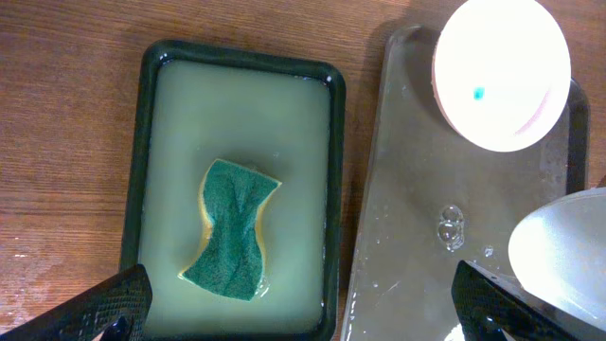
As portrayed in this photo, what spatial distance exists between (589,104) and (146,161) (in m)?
0.57

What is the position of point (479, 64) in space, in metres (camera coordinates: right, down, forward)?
(0.217, -0.131, 0.375)

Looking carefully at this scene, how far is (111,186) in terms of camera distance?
0.29 meters

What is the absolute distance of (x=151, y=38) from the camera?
30.9cm

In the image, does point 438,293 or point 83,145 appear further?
point 438,293

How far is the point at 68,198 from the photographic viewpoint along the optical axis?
27.7cm

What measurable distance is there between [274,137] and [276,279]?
0.466 feet

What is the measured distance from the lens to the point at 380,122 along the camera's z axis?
0.35 m

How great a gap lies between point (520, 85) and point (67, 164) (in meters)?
0.51

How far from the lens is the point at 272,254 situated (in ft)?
1.00

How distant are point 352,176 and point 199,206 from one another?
0.16 meters

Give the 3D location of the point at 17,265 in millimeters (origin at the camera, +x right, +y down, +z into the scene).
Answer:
(-246, 82, 263)

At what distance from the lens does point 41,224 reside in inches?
10.62

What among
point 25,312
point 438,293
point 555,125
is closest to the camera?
point 25,312

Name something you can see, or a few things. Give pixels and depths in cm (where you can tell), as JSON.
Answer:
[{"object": "held plate", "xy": [567, 247]}, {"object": "teal sponge", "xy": [232, 227], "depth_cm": 27.7}, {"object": "smeared plate", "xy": [502, 70], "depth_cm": 38.2}, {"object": "brown tray", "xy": [406, 189], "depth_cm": 35.2}]

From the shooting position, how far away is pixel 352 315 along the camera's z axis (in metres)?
0.32

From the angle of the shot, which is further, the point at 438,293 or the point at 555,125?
the point at 555,125

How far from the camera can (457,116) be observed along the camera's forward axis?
36.4 centimetres
